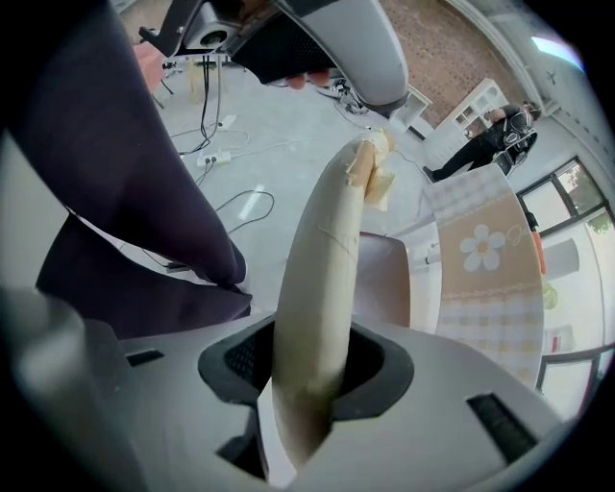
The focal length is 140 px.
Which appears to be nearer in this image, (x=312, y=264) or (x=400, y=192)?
(x=312, y=264)

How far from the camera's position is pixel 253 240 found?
2.291 ft

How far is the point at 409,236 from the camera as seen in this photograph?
1053 millimetres

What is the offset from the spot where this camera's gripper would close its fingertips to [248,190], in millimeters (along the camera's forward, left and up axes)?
(656, 338, 357)

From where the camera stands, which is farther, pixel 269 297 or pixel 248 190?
pixel 248 190

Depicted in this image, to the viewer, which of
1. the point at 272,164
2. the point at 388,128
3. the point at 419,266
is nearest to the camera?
the point at 272,164

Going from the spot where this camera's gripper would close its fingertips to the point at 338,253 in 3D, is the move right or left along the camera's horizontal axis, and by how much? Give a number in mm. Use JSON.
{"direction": "right", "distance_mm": 22}

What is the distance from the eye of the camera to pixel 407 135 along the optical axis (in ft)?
6.371

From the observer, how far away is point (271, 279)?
67.4cm

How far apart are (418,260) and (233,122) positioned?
6.190 feet

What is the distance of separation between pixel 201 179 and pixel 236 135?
47.0 cm

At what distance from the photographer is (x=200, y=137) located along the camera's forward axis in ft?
2.462

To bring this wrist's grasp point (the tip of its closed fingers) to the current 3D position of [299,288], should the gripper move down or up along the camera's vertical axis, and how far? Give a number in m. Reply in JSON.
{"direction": "up", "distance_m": 0.030}

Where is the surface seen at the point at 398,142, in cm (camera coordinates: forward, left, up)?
(163.1, -129.4, 146.4)

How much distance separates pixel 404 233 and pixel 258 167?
1019 mm

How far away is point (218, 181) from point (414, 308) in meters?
1.577

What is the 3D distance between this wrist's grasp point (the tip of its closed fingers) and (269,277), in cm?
60.6

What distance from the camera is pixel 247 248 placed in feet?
2.230

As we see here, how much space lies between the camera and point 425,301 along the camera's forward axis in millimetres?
935

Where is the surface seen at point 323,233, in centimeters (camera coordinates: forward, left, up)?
(7.6, -0.8, 0.6)

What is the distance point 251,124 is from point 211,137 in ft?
1.125

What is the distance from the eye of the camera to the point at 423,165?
1669 millimetres

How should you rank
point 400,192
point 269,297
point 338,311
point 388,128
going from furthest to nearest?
point 388,128 > point 400,192 > point 269,297 > point 338,311

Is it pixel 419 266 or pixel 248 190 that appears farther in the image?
pixel 419 266

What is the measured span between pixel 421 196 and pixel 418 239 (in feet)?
1.905

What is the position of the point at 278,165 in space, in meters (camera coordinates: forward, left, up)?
(0.877, 0.202, 0.518)

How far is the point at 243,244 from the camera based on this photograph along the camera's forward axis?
2.226 ft
